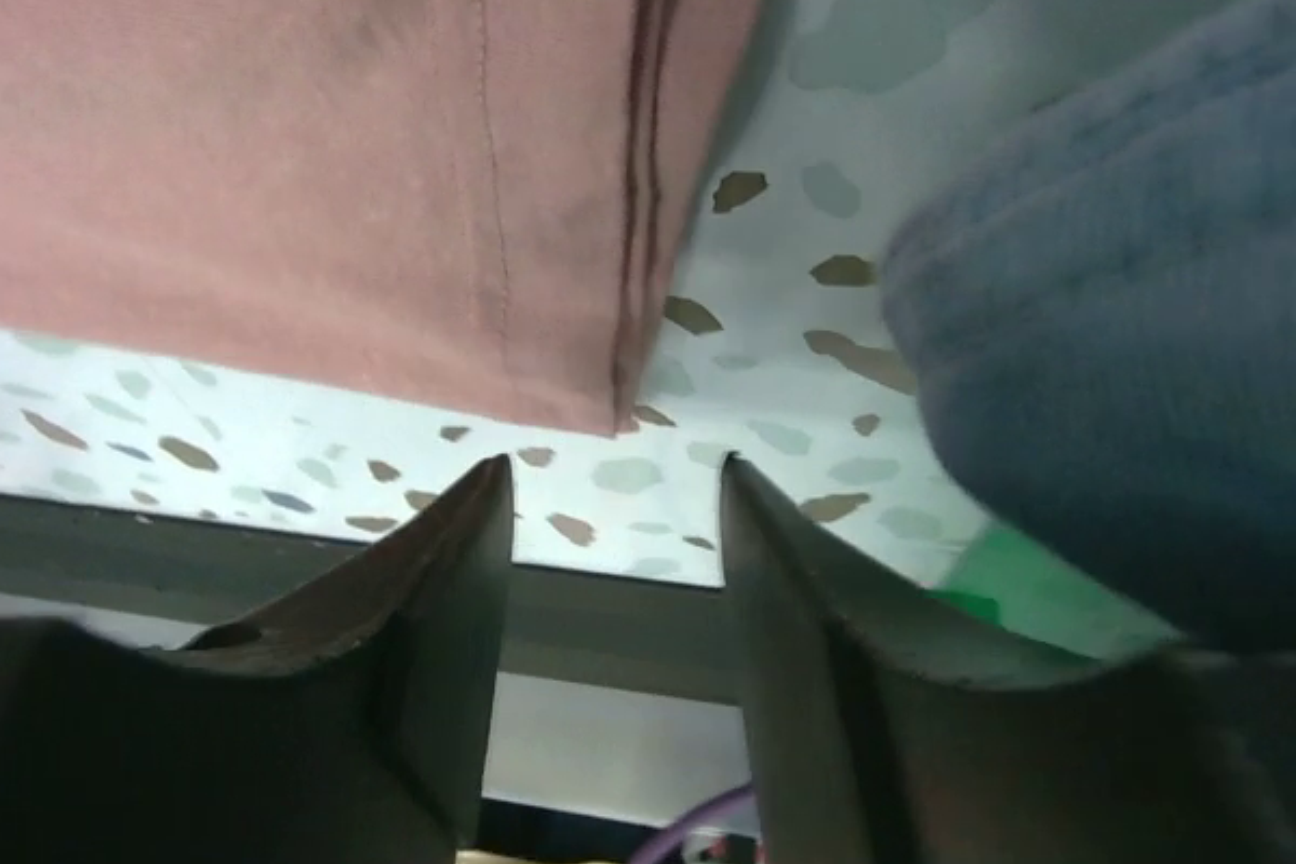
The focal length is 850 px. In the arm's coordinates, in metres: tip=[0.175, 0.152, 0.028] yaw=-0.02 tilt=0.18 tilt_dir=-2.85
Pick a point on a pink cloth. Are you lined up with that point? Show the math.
Pink cloth: pixel (348, 113)
Going straight down, the gripper lands at: (631, 388)
Gap right in the image ~ -0.042 m
Gap up in the image ~ 0.054 m
Image right, in the arm's axes = (cos(yaw), sin(yaw)) = (cos(-0.02), sin(-0.02)) = (1.000, -0.020)
Image up, in the arm's axes = (-sin(yaw), cos(yaw)) = (0.020, 1.000)
Move = gap right * image right + gap up * image up = -0.042 * (1.000, -0.020) + 0.054 * (0.020, 1.000) = (-0.041, 0.055) m
New position = tip + move = (0.175, 0.152) + (-0.041, 0.055) = (0.134, 0.207) m
Distance to move = sqrt((-0.041)**2 + 0.055**2) = 0.069 m
Lined up (within 0.02 m)? 0.069 >= 0.02, so no
